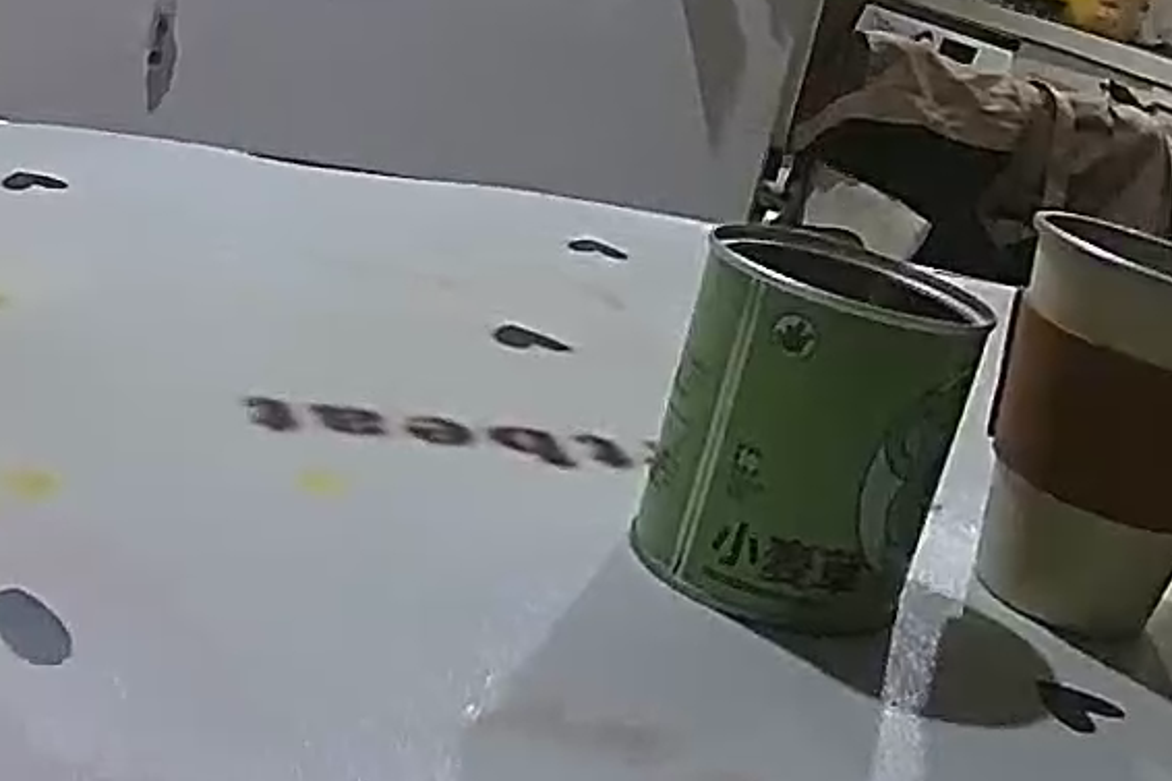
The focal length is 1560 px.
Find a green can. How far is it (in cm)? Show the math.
Position in the image: (829, 363)
Opposite edges: (671, 388), (937, 480)
Size in pixels = sqrt((937 - 671)^2 + (480 - 388)^2) = 281 px
Real size: about 6.6 cm
Distance = focal length * real size / size in pixels = 1560 * 6.6 / 281 = 36.6 cm
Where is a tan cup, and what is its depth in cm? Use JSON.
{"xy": [1139, 373], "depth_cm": 36.9}
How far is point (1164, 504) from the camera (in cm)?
38.3
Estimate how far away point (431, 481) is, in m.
0.398
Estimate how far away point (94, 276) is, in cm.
49.3
